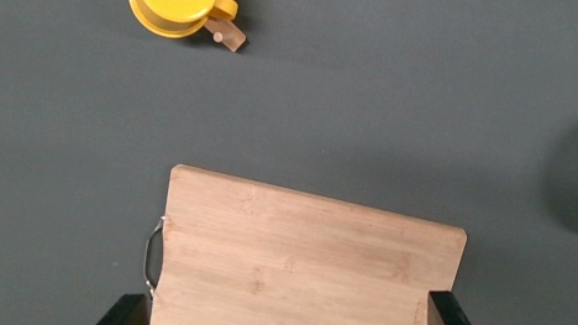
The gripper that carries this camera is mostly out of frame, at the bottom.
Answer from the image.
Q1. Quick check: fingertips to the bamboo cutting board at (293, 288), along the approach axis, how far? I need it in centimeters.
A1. 37.2 centimetres

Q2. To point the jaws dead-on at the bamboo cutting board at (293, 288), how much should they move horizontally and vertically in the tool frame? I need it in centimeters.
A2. left: 2.1 centimetres, down: 13.8 centimetres

